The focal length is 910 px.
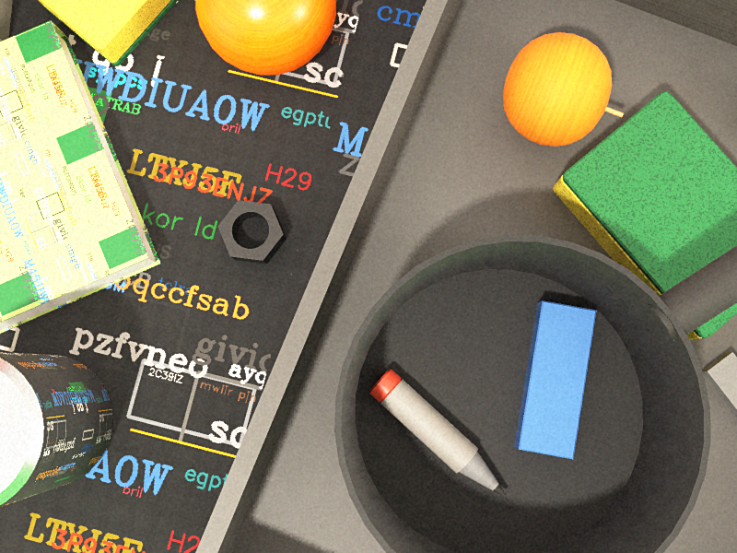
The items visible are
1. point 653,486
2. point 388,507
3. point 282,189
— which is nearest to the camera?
point 653,486

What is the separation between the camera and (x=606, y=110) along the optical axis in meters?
0.49

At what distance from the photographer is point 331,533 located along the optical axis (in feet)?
1.64

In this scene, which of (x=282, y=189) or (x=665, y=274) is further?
(x=282, y=189)

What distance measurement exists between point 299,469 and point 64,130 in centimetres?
22.9

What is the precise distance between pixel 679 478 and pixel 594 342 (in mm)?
99

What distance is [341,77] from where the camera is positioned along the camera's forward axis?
0.53m

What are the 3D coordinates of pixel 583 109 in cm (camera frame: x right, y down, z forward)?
(11.1, -8.6, 46.8)

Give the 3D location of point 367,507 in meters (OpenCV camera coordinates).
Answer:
(-0.001, 0.107, 0.422)

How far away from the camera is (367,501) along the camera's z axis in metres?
0.43

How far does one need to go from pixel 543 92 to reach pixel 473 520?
0.760 feet

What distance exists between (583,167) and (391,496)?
20.6cm

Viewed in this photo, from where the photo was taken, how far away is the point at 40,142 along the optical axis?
1.652 feet

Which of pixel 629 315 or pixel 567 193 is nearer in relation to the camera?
pixel 629 315

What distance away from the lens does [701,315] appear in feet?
1.36

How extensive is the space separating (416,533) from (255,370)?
0.13 meters

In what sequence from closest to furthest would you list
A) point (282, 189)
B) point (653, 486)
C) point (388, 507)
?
point (653, 486), point (388, 507), point (282, 189)

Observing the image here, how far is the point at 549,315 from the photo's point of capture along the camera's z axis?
0.49m

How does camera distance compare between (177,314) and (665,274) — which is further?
(177,314)

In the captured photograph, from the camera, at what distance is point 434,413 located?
1.600 ft

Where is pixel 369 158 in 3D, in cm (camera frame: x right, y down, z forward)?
(0.1, -5.9, 44.9)

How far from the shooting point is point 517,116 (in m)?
0.48

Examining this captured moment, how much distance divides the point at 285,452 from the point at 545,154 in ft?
0.74
